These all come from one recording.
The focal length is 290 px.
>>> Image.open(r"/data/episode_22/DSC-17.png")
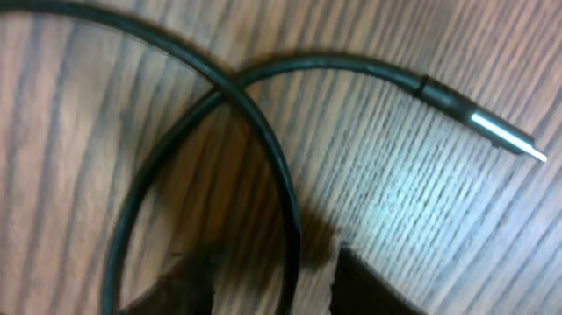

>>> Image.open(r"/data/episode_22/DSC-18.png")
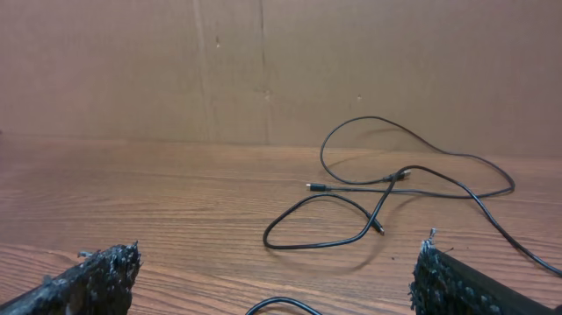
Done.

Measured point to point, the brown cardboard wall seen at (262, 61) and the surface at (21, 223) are 0.495 m apart.
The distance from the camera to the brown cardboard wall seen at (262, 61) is 0.590 m.
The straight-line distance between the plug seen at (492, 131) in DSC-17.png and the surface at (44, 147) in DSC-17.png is 0.135 m.
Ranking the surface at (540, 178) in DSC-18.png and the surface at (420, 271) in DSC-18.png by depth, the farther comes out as the surface at (540, 178) in DSC-18.png.
